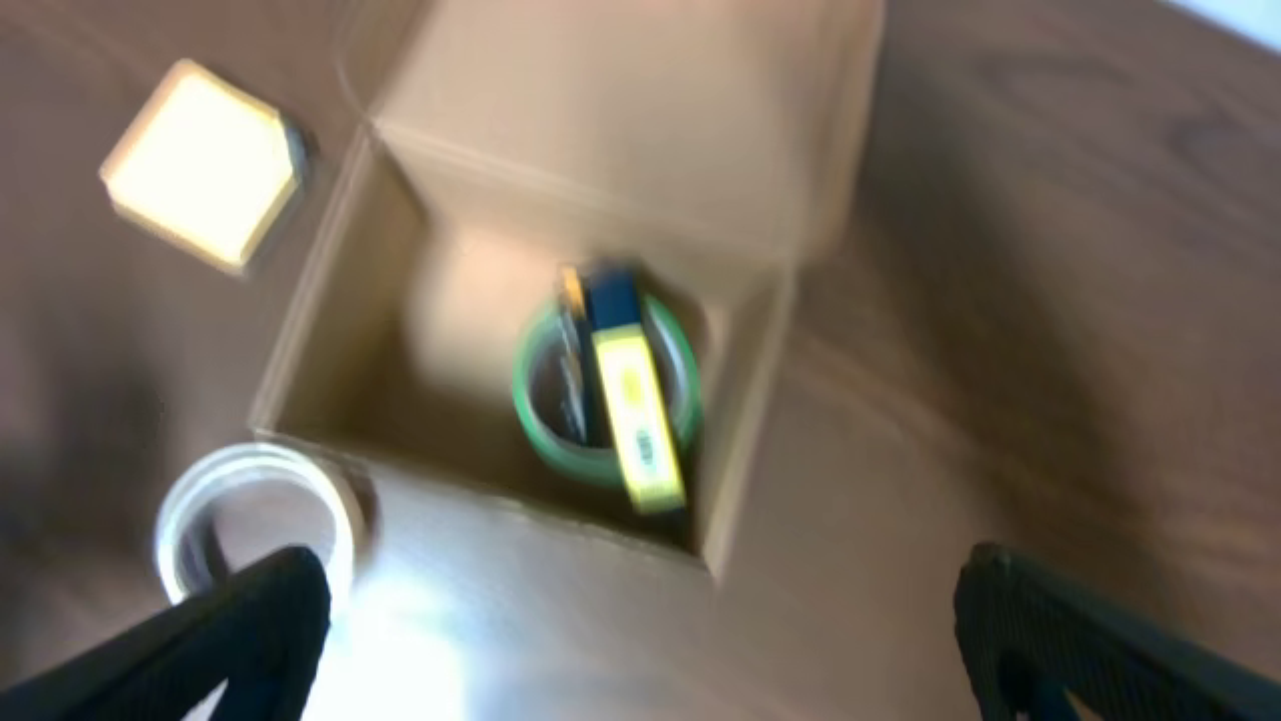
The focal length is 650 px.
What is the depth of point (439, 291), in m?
0.361
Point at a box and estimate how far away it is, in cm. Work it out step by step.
Pixel: (633, 129)
Endpoints: (343, 176), (796, 287)
Size in the image = √((796 - 343)² + (287 - 176)²) = 466 px
Actual size ≈ 20.0 cm
Depth = focal length · actual size / size in the image = 650 · 20.0 / 466 = 27.9 cm
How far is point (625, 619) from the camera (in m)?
0.353
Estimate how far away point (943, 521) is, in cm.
37.7
